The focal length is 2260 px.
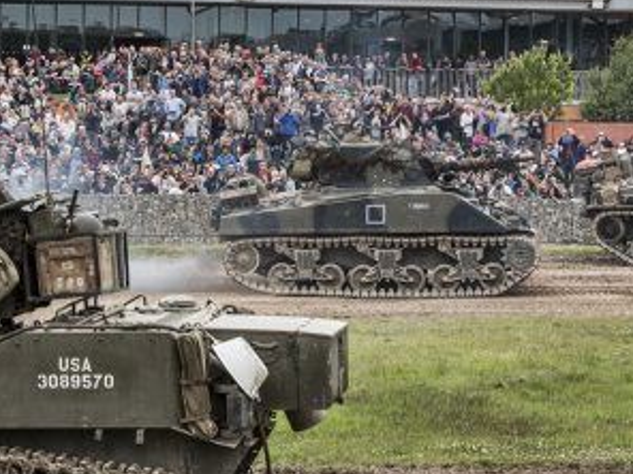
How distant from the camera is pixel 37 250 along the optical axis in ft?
46.7

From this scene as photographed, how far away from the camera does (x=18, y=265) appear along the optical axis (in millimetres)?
14177

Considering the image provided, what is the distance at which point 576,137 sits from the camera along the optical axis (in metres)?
52.8

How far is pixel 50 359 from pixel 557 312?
67.0 ft

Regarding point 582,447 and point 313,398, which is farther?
point 582,447

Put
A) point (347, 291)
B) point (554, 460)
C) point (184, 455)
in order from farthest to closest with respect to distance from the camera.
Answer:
point (347, 291), point (554, 460), point (184, 455)

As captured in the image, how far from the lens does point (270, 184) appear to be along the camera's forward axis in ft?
155

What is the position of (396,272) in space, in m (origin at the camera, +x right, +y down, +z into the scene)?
(1.32, 0.58, 37.46)

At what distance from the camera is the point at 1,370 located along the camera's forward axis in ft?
44.7

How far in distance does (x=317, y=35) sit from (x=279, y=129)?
1672 centimetres

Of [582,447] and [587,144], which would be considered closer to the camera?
[582,447]

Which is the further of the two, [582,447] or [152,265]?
[152,265]

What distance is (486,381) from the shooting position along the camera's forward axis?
2469 cm

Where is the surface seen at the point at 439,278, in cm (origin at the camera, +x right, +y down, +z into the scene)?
(203, 69, 3749)

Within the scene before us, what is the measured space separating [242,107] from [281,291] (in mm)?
13407

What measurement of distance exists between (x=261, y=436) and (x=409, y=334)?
1522 centimetres

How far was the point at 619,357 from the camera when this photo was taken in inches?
1037

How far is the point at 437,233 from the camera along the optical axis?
37204 mm

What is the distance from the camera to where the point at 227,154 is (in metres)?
49.1

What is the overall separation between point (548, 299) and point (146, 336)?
74.8ft

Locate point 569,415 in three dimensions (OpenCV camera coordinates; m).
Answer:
(2.56, 1.81, 23.02)

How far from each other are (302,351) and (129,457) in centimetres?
138

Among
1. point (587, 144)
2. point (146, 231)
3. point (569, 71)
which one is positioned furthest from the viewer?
point (569, 71)
